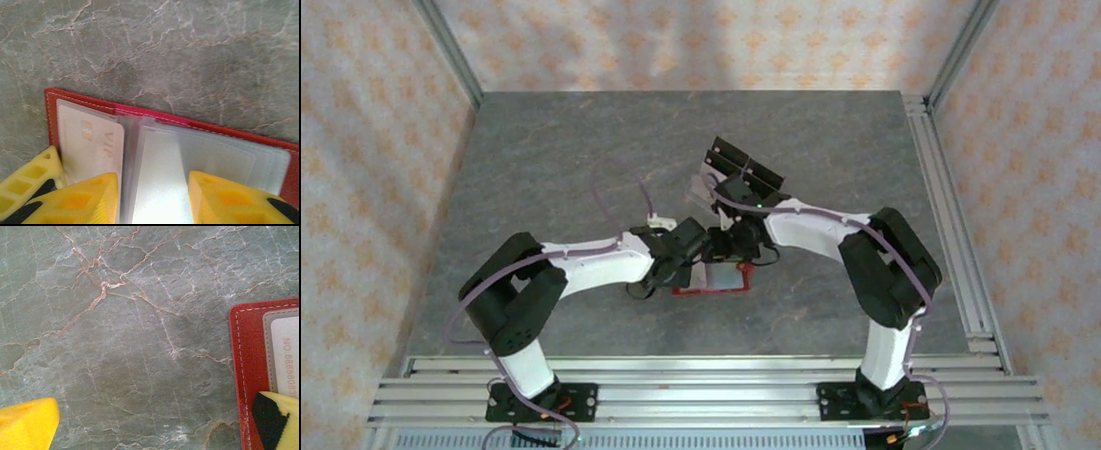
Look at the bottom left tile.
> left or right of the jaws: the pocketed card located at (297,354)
Right.
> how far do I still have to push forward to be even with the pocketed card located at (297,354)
0.2 in.
